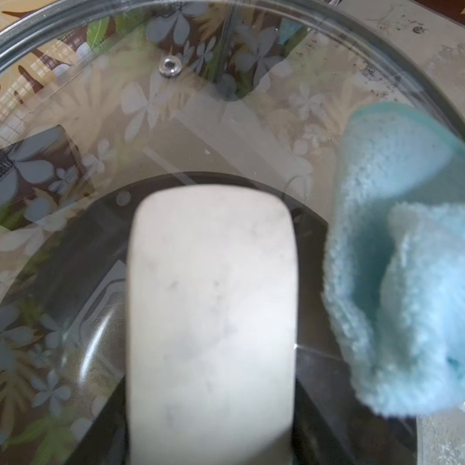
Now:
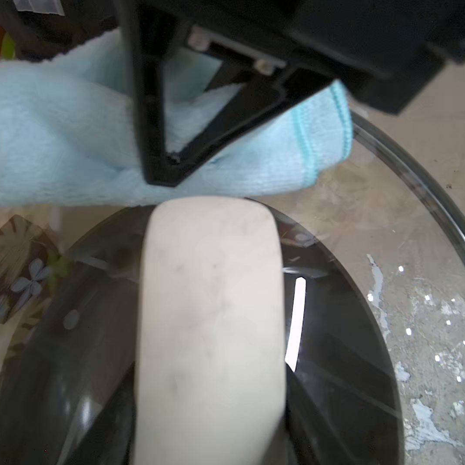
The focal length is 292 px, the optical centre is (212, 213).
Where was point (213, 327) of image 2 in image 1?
moved
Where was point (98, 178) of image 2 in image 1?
moved
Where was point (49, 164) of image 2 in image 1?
moved
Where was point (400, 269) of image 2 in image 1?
hidden
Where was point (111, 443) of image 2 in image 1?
on the gripper
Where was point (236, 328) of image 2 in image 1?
moved
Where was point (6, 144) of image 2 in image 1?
moved
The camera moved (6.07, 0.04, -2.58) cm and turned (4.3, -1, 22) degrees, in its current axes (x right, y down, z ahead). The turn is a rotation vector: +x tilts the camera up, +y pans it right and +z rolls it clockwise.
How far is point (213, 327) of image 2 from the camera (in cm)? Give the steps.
In image 1: it moved, so can't triangulate
Depth by eye ≈ 7.3 cm
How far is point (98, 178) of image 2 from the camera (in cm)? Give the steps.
In image 1: it moved, so can't triangulate
Depth by eye ≈ 11.4 cm
